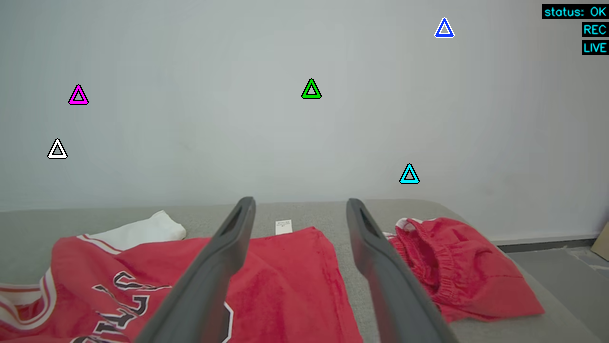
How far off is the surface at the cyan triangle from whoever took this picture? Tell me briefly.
Roughly 64.8 cm.

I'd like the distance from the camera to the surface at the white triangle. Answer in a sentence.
It's 58.4 cm away.

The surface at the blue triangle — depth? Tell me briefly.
Roughly 51.5 cm from the viewpoint.

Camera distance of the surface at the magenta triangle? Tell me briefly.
Close to 53.7 cm.

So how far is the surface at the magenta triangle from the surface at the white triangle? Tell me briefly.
Roughly 16.8 cm.

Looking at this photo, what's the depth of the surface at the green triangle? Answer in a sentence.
The camera is 55.4 cm from the surface at the green triangle.

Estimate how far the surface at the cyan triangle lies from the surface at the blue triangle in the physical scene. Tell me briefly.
Around 35.8 cm.

